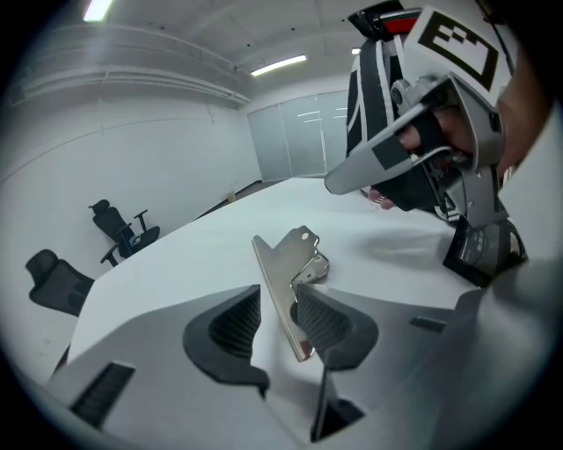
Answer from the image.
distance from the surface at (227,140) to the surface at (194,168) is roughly 1.4 metres
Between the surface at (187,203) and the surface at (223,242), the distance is 2.6 metres.
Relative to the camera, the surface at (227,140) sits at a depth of 3.1 metres.
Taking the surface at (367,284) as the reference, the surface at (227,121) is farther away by 2.9 metres.
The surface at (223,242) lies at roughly 0.3 metres from the camera.
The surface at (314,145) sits 3.5 metres from the camera.
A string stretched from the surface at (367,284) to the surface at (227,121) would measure 4.3 metres.
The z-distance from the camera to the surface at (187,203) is 2.2 metres.
